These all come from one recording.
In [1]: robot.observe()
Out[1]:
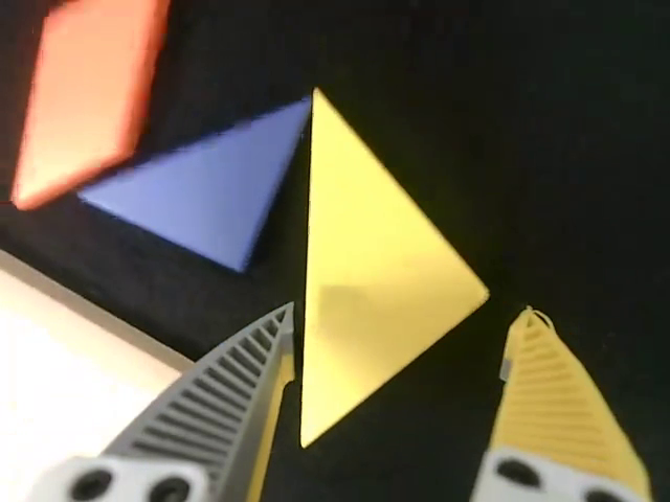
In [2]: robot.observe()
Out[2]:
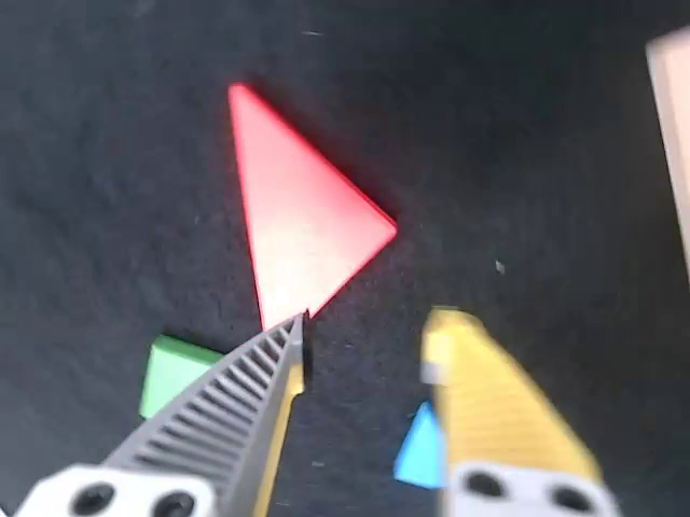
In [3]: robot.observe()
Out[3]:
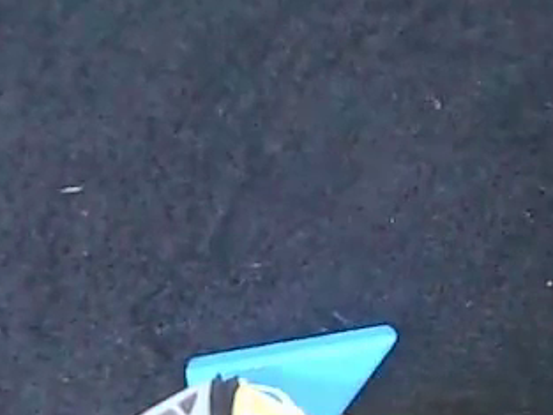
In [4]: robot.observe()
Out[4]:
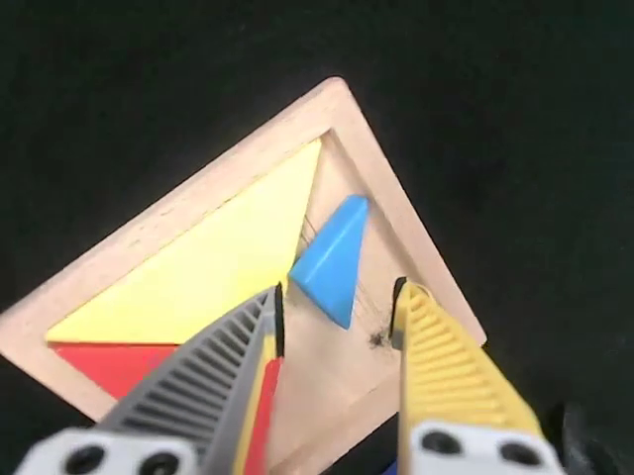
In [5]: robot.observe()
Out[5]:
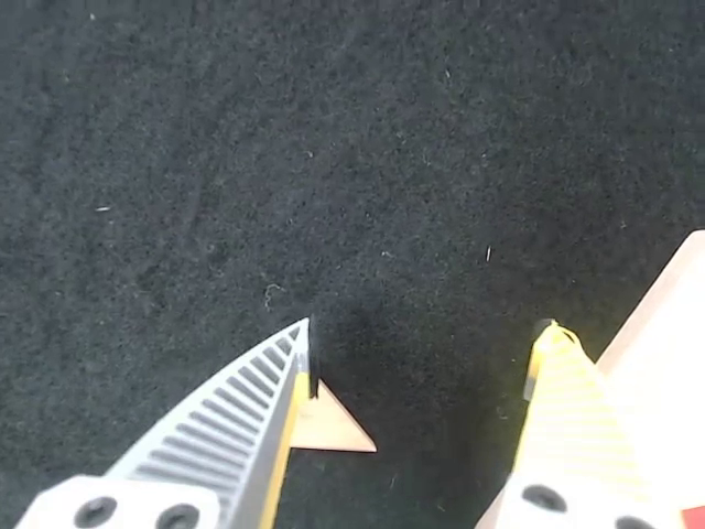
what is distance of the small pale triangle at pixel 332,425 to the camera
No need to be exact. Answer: That's 0.15 meters.
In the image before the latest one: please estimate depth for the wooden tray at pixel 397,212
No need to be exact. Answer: 0.16 meters from the camera.
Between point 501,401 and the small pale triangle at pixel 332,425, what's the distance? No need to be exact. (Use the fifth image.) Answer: About 0.05 meters, straight-line.
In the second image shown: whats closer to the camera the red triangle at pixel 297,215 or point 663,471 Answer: That's the red triangle at pixel 297,215.
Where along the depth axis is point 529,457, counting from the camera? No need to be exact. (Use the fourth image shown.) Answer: Estimated at 0.07 meters.
